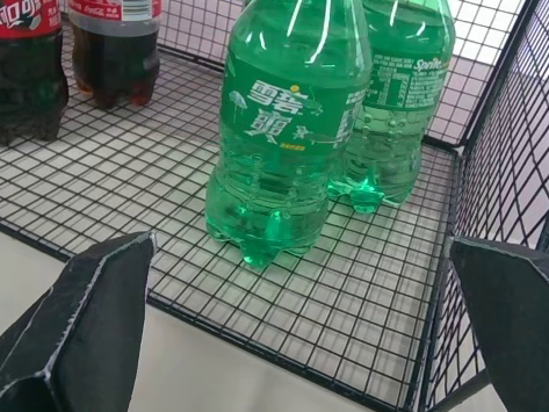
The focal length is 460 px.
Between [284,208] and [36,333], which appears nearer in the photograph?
[36,333]

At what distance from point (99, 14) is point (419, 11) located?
20.3cm

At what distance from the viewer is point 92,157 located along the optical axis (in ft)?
0.953

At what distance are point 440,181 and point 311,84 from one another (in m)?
0.190

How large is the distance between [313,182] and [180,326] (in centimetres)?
8.7

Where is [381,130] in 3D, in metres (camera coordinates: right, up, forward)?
(0.060, 0.043, 0.259)

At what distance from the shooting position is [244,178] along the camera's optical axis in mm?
211

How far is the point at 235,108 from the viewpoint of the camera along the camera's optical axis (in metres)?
0.195

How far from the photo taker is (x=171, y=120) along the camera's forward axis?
0.348m

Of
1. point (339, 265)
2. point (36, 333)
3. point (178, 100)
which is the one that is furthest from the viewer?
point (178, 100)

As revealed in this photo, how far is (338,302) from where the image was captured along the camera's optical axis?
226 millimetres

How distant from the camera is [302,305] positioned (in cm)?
21.8

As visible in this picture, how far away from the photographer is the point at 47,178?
264 millimetres

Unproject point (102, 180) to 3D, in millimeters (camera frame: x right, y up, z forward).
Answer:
(-102, 15, 272)

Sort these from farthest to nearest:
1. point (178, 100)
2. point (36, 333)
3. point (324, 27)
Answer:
1. point (178, 100)
2. point (324, 27)
3. point (36, 333)

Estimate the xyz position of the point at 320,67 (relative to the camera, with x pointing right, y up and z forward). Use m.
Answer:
(0.018, 0.054, 0.178)

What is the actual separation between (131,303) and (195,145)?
0.811 ft

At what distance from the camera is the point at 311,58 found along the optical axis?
0.581ft

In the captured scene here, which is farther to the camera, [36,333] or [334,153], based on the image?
[334,153]

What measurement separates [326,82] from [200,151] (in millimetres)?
157

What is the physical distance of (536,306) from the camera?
0.248 feet

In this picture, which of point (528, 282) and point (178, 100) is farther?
point (178, 100)

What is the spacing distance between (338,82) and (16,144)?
0.700 feet
